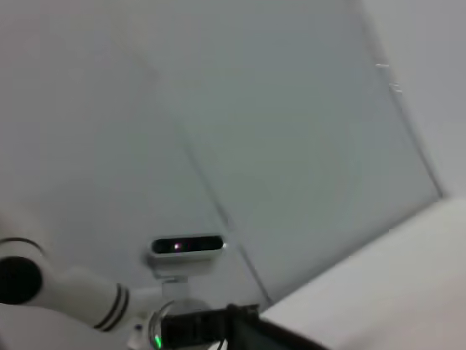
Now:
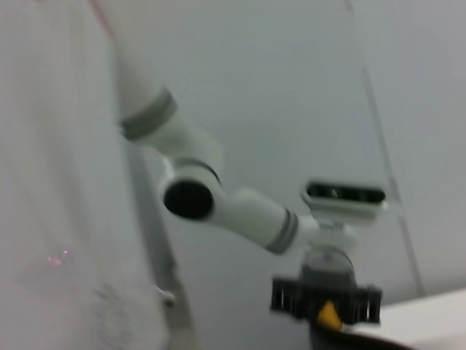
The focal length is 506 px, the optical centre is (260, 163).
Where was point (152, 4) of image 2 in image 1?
out of view
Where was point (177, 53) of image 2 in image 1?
out of view
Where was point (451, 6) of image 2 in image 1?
[222, 39]
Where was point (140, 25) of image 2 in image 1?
out of view
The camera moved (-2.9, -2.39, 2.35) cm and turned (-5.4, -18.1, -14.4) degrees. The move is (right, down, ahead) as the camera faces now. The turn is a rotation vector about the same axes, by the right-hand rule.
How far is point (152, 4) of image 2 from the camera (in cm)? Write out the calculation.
Same point in image 1: out of view, so can't triangulate
Estimated depth ≈ 82.9 cm
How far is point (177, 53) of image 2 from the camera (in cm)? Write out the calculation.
Same point in image 1: out of view, so can't triangulate
Estimated depth ≈ 83.6 cm
